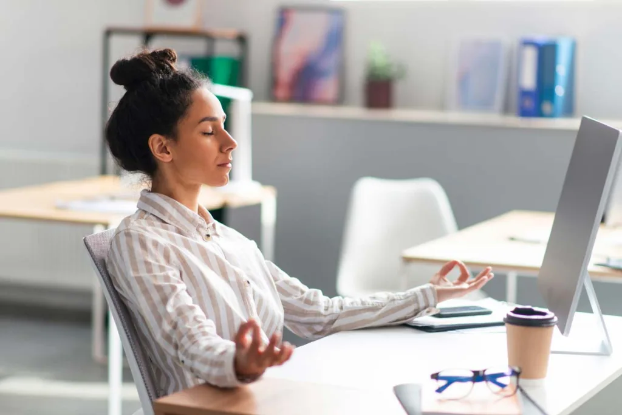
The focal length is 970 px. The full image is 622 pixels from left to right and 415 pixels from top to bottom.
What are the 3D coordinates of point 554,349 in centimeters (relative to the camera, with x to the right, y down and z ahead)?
(46, 27, 181)

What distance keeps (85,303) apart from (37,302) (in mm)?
269

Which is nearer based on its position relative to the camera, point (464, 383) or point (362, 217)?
point (464, 383)

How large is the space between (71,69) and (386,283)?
2259 mm

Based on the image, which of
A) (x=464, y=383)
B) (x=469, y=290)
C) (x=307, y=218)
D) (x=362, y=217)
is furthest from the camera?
(x=307, y=218)

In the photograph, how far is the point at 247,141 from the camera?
4.20 meters

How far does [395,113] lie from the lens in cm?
432

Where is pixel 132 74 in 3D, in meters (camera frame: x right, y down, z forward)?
(-0.33, -0.24, 1.77)

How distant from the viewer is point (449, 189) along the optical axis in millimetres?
4160

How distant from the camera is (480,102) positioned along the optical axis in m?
4.25

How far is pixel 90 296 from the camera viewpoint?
508 centimetres

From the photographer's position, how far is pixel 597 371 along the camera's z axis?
66.0 inches

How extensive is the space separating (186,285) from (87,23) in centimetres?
360

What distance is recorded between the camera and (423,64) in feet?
14.5

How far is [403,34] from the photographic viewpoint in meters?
4.43

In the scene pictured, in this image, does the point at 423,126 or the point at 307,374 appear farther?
the point at 423,126

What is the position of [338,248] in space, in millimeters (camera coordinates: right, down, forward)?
(124, 190, 4453)

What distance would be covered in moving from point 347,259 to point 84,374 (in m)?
1.18

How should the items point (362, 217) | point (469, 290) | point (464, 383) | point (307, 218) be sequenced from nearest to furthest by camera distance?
point (464, 383)
point (469, 290)
point (362, 217)
point (307, 218)

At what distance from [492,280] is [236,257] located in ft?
8.11

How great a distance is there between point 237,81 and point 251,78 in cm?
15

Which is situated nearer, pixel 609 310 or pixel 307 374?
pixel 307 374

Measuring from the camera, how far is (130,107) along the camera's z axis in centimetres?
177
